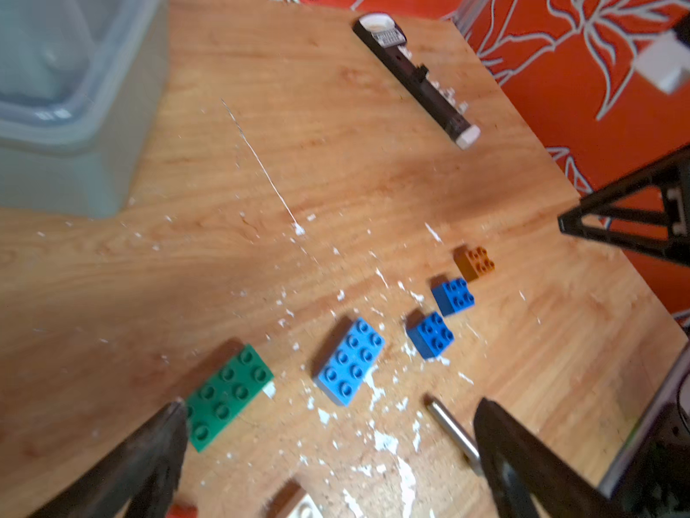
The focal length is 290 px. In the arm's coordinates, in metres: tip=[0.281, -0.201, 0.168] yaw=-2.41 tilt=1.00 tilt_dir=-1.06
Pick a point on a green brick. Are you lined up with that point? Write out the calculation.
Green brick: at (220, 400)
Going straight down, the gripper lands at: (260, 417)
Gap right in the picture ≈ -0.032 m
Gap up in the picture ≈ 0.010 m
Picture right, in the arm's axes = (cos(yaw), sin(yaw)) = (cos(-2.41), sin(-2.41)) = (-0.744, -0.668)
Picture up, in the arm's axes = (-sin(yaw), cos(yaw)) = (0.668, -0.744)
Move = gap right × picture right + gap up × picture up = -0.032 × (-0.744, -0.668) + 0.010 × (0.668, -0.744) = (0.030, 0.014) m
Goal = tip + move = (0.281, -0.201) + (0.030, 0.014) = (0.311, -0.187) m
Distance to move = √(0.030² + 0.014²) = 0.033 m
Lined up (within 0.02 m)? 0.033 ≥ 0.02, so no
